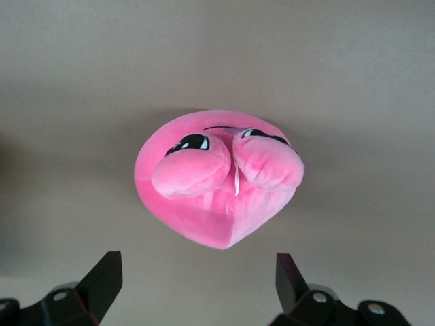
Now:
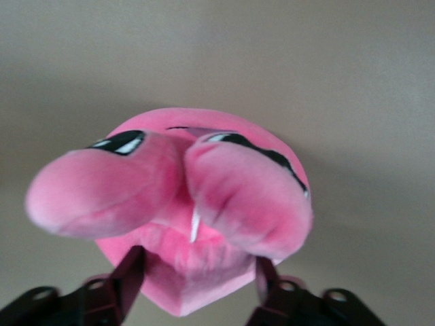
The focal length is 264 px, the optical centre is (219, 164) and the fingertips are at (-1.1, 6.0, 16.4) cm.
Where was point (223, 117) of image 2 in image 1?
[235, 115]
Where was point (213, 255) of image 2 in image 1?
[249, 201]
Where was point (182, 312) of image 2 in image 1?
[230, 242]
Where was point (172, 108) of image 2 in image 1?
[197, 112]
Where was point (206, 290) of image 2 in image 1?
[246, 224]
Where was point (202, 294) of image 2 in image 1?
[243, 227]
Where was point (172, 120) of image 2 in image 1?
[205, 123]
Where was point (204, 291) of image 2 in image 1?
[245, 225]
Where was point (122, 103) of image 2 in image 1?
[148, 112]
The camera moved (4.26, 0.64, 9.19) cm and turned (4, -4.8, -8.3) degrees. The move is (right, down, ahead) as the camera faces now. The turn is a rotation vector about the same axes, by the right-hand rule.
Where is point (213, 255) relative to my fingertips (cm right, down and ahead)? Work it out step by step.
Same point in image 1: (249, 201)
Lens distortion: small
Without the rotation = (249, 201) rotated by (-4, 4.8, 8.3) degrees = (265, 226)
Parallax in x = 265 - 213 = 52 px
Pixels from centre = 265 - 219 = 46 px
Depth = (focal length * move right - pixels from centre * move ahead) / parallax = (264 * 4.26 - 46 * 9.19) / 52 = (1124.64 - 422.74) / 52 = 701.9 / 52 = 13.5 cm
Right of the camera = (x - centre x) * depth / focal length = (213 - 219) * 13.5 / 264 = -0.3 cm
Down from the camera = (y - centre y) * depth / focal length = (255 - 164) * 13.5 / 264 = 4.7 cm
From the fingertips = (right, down, depth) - fingertips = (-0.3, 4.7, 13.5) - (-1.1, 6.0, 16.4) = (0.8, -1.3, -2.9) cm
Would the fingertips close on that exact spot? maybe
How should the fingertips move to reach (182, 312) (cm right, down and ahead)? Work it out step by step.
Same point in image 1: (230, 242)
Lens distortion: small
Without the rotation = (230, 242) rotated by (-4, 4.8, 8.3) degrees = (240, 265)
Parallax in x = 240 - 182 = 58 px
Pixels from centre = 240 - 219 = 21 px
Depth = (focal length * move right - pixels from centre * move ahead) / parallax = (264 * 4.26 - 21 * 9.19) / 58 = (1124.64 - 192.99) / 58 = 931.65 / 58 = 16.1 cm
Right of the camera = (x - centre x) * depth / focal length = (182 - 219) * 16.1 / 264 = -2.3 cm
Down from the camera = (y - centre y) * depth / focal length = (312 - 164) * 16.1 / 264 = 9.0 cm
From the fingertips = (right, down, depth) - fingertips = (-2.3, 9.0, 16.1) - (-1.1, 6.0, 16.4) = (-1.2, 3.0, -0.3) cm
Would the fingertips close on that exact spot? no
